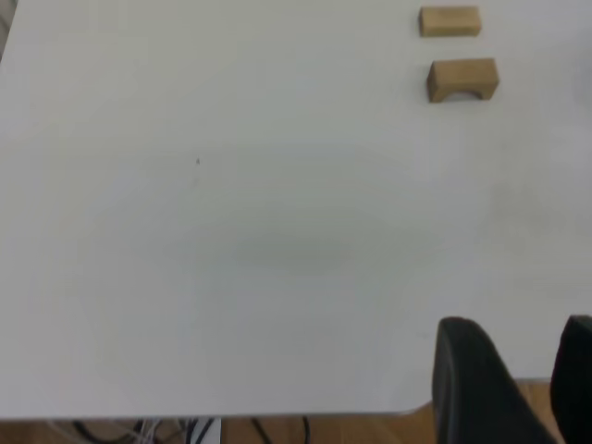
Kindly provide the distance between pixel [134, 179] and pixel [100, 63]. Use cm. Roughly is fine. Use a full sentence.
The distance from pixel [134, 179] to pixel [100, 63] is 15 centimeters.
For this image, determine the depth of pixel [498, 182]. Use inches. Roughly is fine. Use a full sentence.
Along the camera's viewing axis, pixel [498, 182] is 21 inches out.
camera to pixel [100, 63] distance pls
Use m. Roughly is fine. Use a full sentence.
The distance between the lens and pixel [100, 63] is 0.59 meters.
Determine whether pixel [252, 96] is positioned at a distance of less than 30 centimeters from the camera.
No
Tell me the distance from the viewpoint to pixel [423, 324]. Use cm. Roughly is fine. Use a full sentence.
The estimated depth of pixel [423, 324] from the camera is 48 centimeters.
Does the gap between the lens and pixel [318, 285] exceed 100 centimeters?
No
